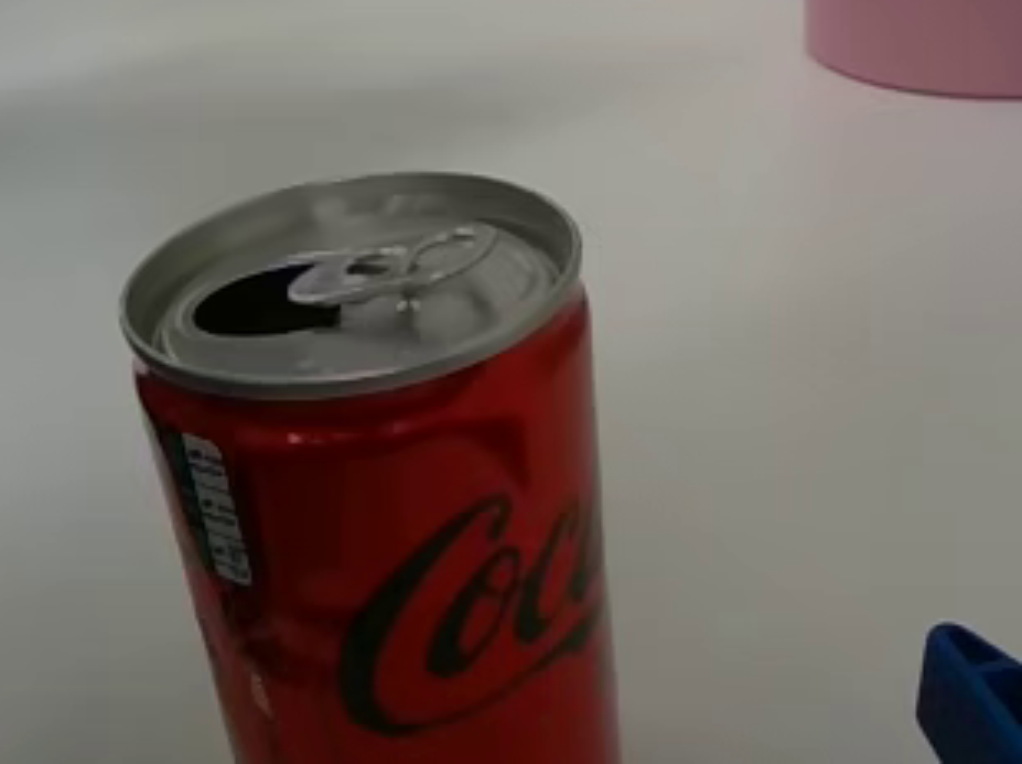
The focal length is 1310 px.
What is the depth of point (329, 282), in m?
0.147
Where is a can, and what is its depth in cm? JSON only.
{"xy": [398, 587], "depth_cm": 13.4}
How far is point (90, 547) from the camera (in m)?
0.274
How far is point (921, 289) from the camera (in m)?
0.332
